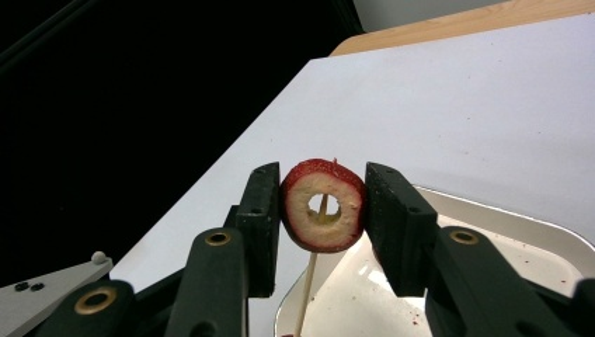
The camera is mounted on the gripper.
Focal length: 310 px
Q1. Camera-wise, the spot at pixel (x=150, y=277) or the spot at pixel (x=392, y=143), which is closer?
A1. The spot at pixel (x=392, y=143)

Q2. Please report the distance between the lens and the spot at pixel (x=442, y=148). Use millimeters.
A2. 261 mm

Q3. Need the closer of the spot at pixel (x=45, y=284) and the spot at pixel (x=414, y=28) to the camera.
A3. The spot at pixel (x=45, y=284)

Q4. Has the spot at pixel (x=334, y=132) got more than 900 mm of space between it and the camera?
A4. No

